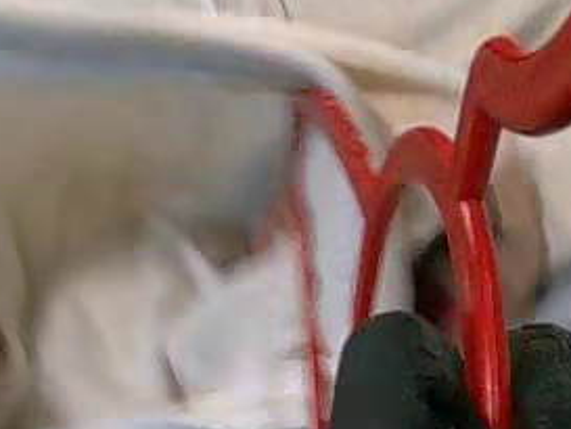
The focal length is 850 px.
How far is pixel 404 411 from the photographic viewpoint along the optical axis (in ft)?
0.227

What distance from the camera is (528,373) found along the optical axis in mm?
76

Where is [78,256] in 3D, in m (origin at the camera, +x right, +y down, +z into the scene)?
(-0.073, 0.016, 0.313)

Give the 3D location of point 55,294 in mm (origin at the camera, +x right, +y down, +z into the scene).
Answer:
(-81, 29, 312)

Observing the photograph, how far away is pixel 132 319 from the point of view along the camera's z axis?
1.001 feet

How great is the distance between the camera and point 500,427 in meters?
0.072

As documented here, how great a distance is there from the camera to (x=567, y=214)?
24.6cm

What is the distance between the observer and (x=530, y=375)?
2.98 inches

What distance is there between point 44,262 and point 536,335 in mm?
251

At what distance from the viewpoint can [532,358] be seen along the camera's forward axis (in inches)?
3.08

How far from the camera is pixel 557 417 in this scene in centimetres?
6.9

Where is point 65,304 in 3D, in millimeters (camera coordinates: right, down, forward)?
(-77, 33, 311)

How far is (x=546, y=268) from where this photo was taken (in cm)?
24.0
